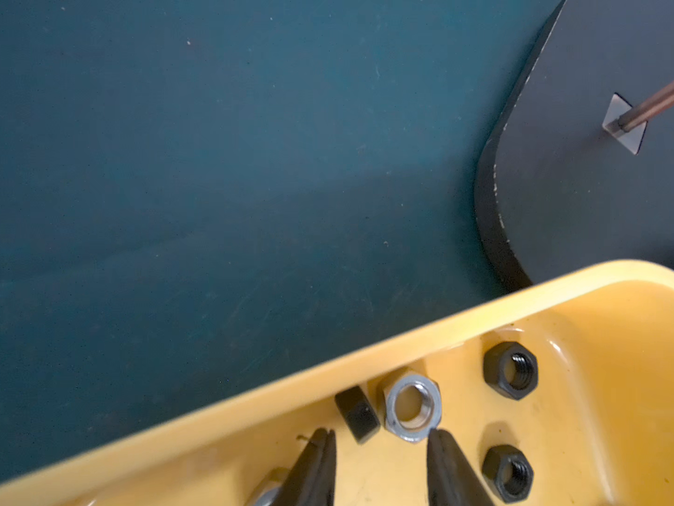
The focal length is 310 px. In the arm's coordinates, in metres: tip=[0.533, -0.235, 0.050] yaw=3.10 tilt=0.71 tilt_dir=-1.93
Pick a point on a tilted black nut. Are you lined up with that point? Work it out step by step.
Tilted black nut: at (356, 413)
Where the gripper would land, going straight down: (365, 425)
Offset right in the image ~ -0.004 m
Offset up in the image ~ 0.004 m
Image right, in the arm's axes = (cos(yaw), sin(yaw)) = (cos(3.10), sin(3.10)) = (-0.999, 0.042)
Image up, in the arm's axes = (-sin(yaw), cos(yaw)) = (-0.042, -0.999)
Move = offset right * image right + offset up * image up = -0.004 * (-0.999, 0.042) + 0.004 * (-0.042, -0.999) = (0.004, -0.004) m
Goal = tip + move = (0.533, -0.235) + (0.004, -0.004) = (0.537, -0.239) m
Distance to move = sqrt(0.004**2 + (-0.004)**2) = 0.006 m
Lined up (within 0.02 m)? 0.006 < 0.02, so yes
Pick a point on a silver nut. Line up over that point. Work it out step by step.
Silver nut: at (412, 404)
Where the gripper would land, going straight down: (365, 425)
Offset right in the image ~ 0.021 m
Offset up in the image ~ 0.005 m
Image right, in the arm's axes = (cos(yaw), sin(yaw)) = (cos(3.10), sin(3.10)) = (-0.999, 0.042)
Image up, in the arm's axes = (-sin(yaw), cos(yaw)) = (-0.042, -0.999)
Move = offset right * image right + offset up * image up = 0.021 * (-0.999, 0.042) + 0.005 * (-0.042, -0.999) = (-0.021, -0.004) m
Goal = tip + move = (0.533, -0.235) + (-0.021, -0.004) = (0.512, -0.239) m
Distance to move = sqrt((-0.021)**2 + (-0.004)**2) = 0.021 m
Lined up already (within 0.02 m)? 0.021 >= 0.02, so no
